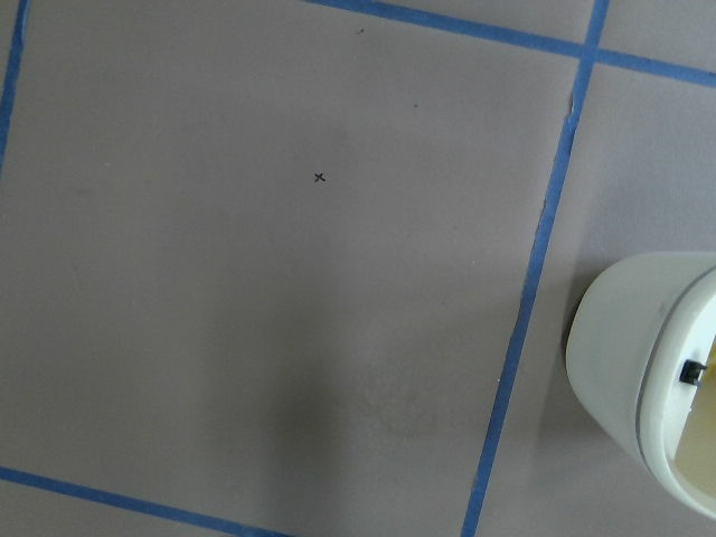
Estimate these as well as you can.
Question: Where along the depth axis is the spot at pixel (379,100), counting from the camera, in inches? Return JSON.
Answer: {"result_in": 14.6}

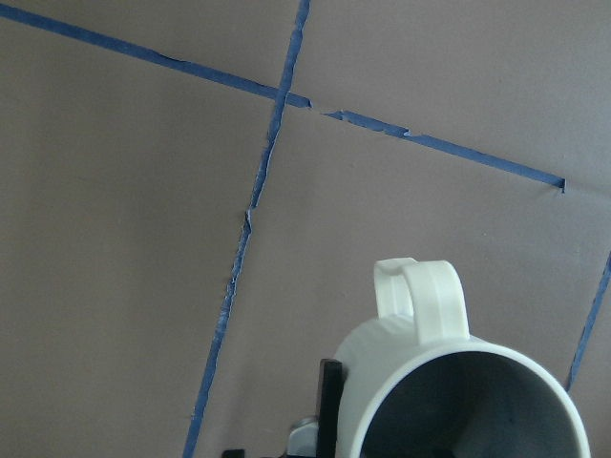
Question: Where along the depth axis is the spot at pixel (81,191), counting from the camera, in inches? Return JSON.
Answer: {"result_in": 14.7}

